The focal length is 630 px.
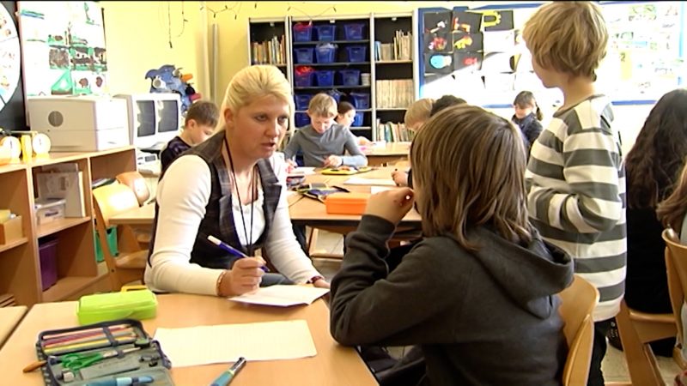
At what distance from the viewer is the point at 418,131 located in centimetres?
113

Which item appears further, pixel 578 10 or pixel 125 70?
pixel 125 70

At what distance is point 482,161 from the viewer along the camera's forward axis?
3.47 ft

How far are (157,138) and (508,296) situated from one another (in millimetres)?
4195

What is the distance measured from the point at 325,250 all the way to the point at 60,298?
2002mm

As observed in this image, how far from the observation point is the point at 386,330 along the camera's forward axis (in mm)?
1055

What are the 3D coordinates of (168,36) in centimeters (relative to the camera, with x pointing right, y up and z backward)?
(-165, 148, -598)

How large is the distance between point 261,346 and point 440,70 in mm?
6073

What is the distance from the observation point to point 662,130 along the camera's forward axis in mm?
2221

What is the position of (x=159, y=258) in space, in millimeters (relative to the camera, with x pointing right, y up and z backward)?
(-458, -163, -1574)

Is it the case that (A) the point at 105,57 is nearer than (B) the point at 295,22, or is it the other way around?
(A) the point at 105,57

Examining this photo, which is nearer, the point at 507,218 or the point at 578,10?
the point at 507,218

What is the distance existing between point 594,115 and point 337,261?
302cm

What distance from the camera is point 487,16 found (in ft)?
22.5

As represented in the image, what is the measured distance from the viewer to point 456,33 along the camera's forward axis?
6852 mm

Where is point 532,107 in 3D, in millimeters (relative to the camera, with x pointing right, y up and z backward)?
(1652, 745, -5527)

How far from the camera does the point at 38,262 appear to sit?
10.5 ft

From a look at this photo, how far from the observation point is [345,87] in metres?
6.92

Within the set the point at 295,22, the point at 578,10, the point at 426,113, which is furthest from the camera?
the point at 295,22

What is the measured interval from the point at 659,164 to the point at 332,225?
1.21m

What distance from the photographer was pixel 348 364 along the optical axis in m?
1.06

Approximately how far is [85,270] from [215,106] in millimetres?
1235

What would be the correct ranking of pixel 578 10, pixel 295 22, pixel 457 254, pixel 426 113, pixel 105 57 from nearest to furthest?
1. pixel 457 254
2. pixel 578 10
3. pixel 426 113
4. pixel 105 57
5. pixel 295 22
